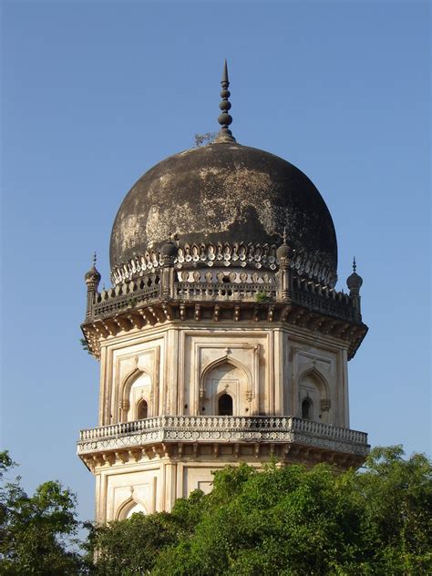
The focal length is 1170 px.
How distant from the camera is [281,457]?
28.6 m

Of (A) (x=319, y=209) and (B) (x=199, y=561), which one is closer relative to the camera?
(B) (x=199, y=561)

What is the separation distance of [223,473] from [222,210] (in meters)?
8.77

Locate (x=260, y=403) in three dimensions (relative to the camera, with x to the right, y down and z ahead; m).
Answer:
(1.12, 2.93, 29.64)

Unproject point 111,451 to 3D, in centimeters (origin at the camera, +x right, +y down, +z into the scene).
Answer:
(-267, 419, 2991)

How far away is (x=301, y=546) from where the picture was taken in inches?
822

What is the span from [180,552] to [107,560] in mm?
2923

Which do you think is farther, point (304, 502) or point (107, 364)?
point (107, 364)

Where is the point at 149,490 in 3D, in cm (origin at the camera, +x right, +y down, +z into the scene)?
(-165, 507, 2920)

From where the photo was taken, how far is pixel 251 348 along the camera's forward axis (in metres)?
30.0

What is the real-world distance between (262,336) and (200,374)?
1.88 m

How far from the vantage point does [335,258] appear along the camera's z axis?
33125mm

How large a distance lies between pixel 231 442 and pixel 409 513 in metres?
7.01

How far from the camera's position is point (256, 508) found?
21984 millimetres

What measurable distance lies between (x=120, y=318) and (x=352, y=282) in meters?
6.74

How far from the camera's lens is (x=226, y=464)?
93.9 feet

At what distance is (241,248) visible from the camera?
30.9 m

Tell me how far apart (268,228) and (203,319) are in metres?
3.25

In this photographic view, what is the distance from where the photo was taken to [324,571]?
69.1 ft

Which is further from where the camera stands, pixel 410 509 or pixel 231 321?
pixel 231 321

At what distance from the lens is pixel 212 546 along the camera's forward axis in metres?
21.6
